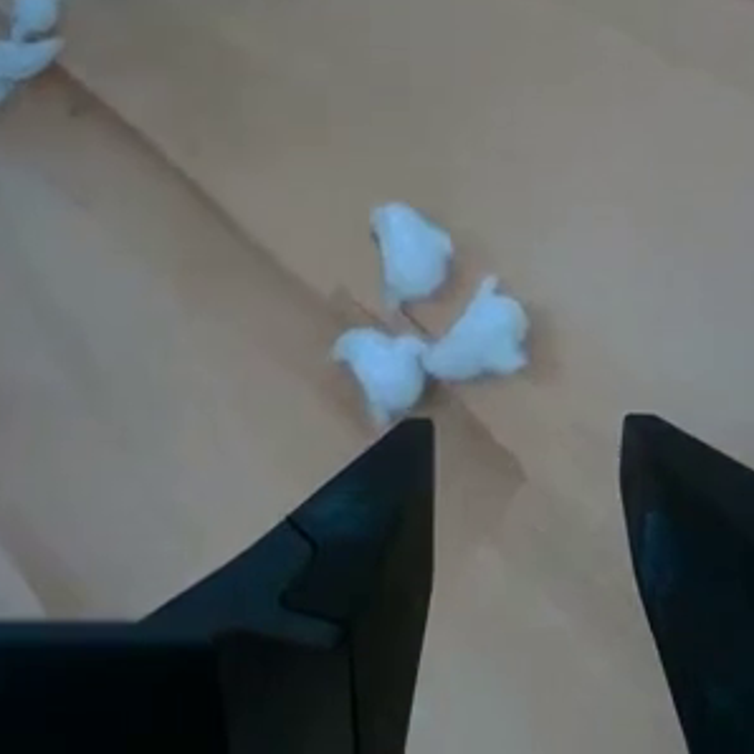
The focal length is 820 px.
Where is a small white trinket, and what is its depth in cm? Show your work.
Pixel: (380, 358)
Edge pixels: (365, 329), (414, 406)
Apparent span = √((414 - 365)² + (406 - 329)²) = 91 px
Actual span ≈ 2.2 cm
Depth = focal length × actual span / apparent span = 820 × 2.2 / 91 = 19.8 cm
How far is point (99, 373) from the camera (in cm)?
25.8
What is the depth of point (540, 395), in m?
0.182
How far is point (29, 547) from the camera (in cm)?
26.2
